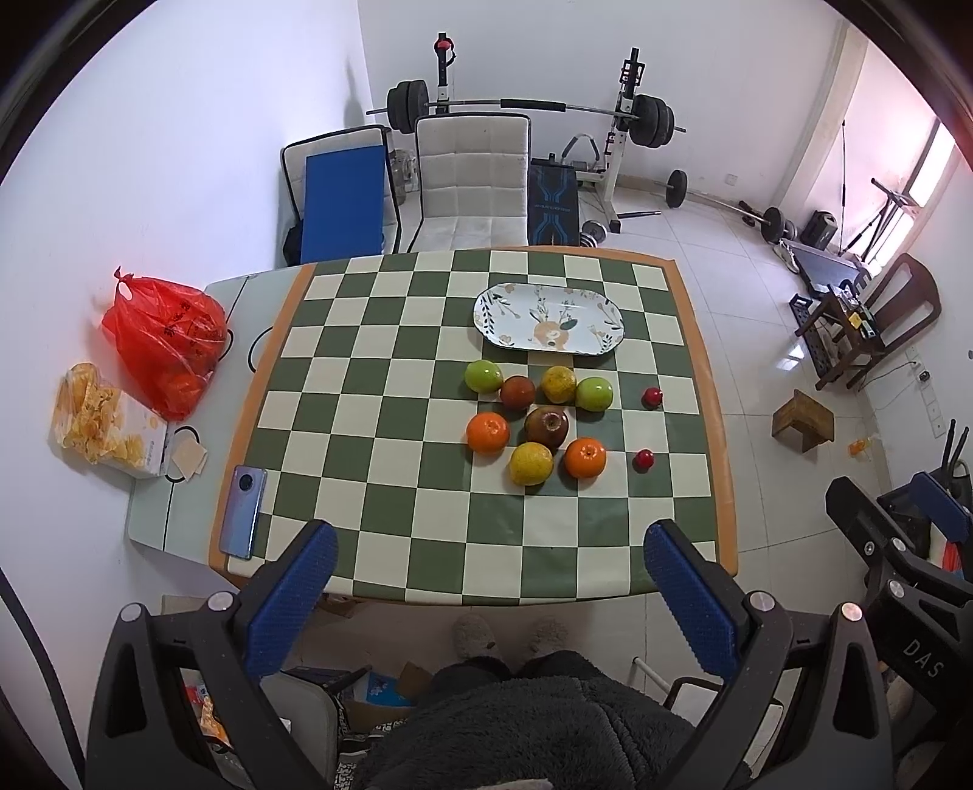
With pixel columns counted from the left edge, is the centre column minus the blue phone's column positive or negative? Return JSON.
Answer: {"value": "positive"}
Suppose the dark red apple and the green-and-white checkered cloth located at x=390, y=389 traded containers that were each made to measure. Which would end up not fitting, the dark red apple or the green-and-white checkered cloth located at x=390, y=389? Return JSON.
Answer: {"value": "the green-and-white checkered cloth"}
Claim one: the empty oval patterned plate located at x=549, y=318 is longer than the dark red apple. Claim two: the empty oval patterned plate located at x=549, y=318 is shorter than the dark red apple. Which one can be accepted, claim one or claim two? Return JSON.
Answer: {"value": "claim one"}
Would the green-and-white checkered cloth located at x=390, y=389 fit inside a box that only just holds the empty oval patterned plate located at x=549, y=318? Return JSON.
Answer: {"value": "no"}
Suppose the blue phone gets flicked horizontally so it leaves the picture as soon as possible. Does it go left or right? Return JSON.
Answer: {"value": "left"}
